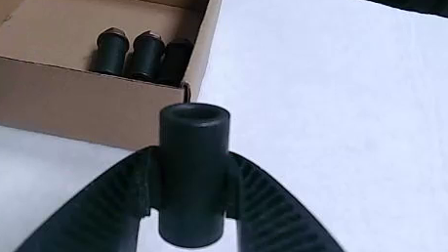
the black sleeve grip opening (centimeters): 2
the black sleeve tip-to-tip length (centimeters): 4
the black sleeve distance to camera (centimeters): 12
